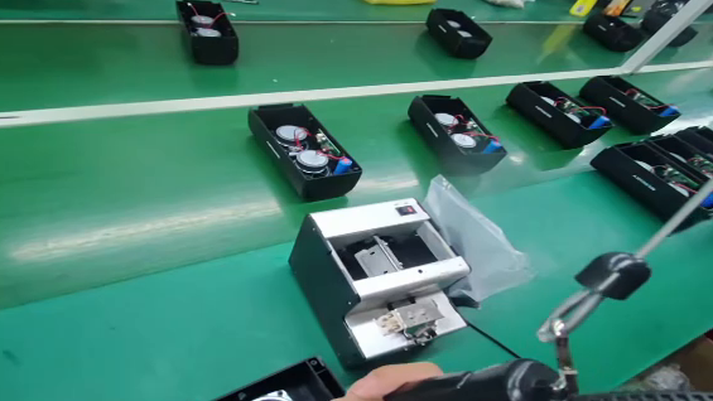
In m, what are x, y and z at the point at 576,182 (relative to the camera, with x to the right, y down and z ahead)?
(0.412, -0.039, 0.795)

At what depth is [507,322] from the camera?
512 mm

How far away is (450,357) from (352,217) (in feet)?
0.859

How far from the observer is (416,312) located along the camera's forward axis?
36.8cm

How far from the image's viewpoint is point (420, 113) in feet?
2.629

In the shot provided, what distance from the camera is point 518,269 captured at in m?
0.369

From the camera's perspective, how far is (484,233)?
14.73 inches

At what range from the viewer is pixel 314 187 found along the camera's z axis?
0.581m

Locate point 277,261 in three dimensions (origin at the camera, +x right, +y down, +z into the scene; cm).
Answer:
(-10.2, 10.4, 49.5)

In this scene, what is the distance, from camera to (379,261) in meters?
0.395

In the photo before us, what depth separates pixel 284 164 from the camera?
0.595 metres

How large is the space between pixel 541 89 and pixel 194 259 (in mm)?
894

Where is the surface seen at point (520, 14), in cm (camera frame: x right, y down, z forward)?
(60.2, -90.0, 168.0)

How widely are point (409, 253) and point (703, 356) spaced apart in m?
1.145

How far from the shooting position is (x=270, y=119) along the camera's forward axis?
0.661 metres
